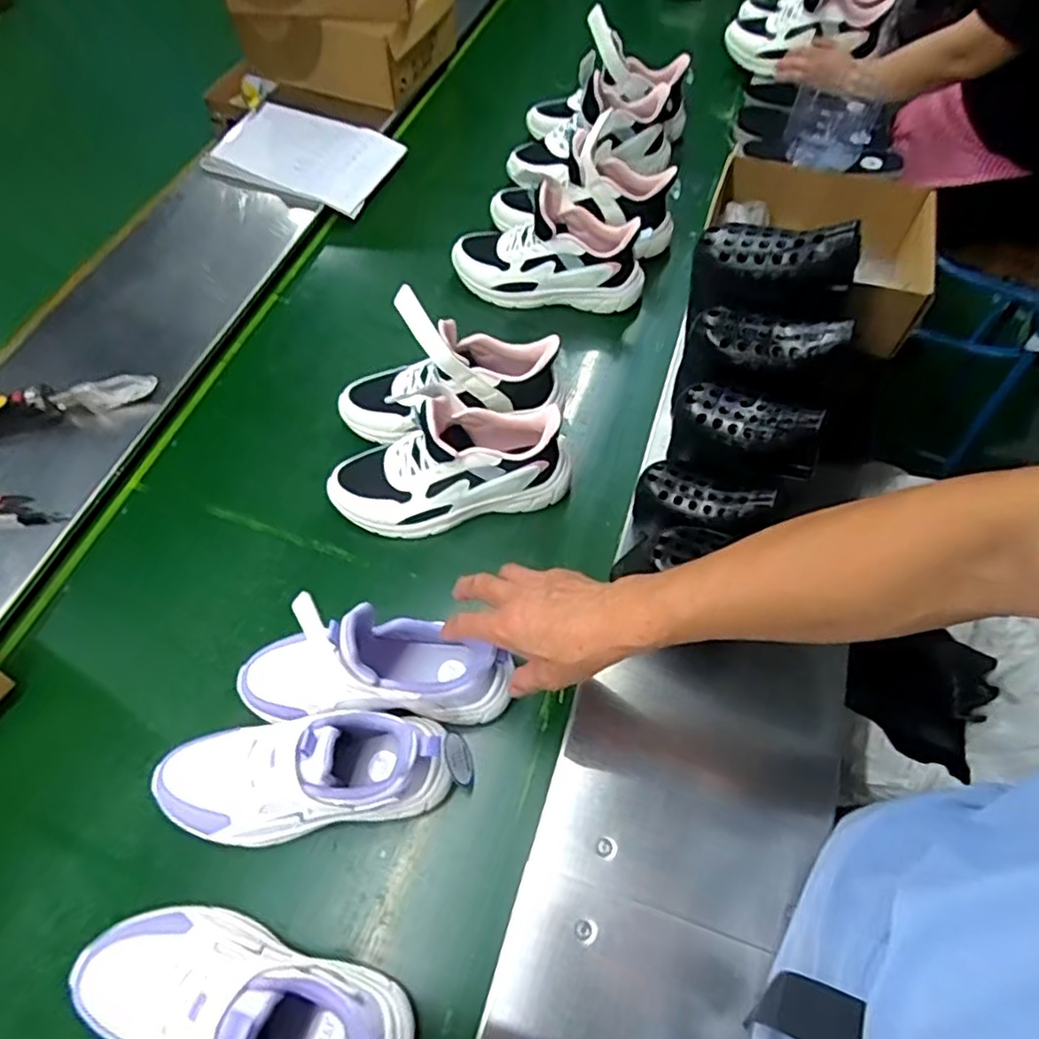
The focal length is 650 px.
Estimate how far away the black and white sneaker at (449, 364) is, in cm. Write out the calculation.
Edge pixels: (337, 397), (556, 397)
Physical size across the line of sight ≈ 24.3 cm
Size in the image = 556 − 337 = 219 px
Depth = focal length × physical size / size in the image = 650 × 24.3 / 219 = 72.1 cm
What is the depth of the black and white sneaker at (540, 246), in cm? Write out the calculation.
Edge pixels: (451, 249), (635, 249)
Physical size across the line of sight ≈ 24.6 cm
Size in the image = 635 − 451 = 184 px
Depth = focal length × physical size / size in the image = 650 × 24.6 / 184 = 86.9 cm
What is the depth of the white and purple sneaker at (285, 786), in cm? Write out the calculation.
Edge pixels: (150, 794), (447, 735)
Physical size across the line of sight ≈ 25.4 cm
Size in the image = √((447 − 150)² + (794 − 735)²) = 303 px
Depth = focal length × physical size / size in the image = 650 × 25.4 / 303 = 54.5 cm
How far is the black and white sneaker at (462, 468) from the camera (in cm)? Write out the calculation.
Edge pixels: (326, 492), (560, 436)
Physical size across the line of sight ≈ 25.8 cm
Size in the image = √((560 − 326)² + (492 − 436)²) = 241 px
Depth = focal length × physical size / size in the image = 650 × 25.8 / 241 = 69.6 cm
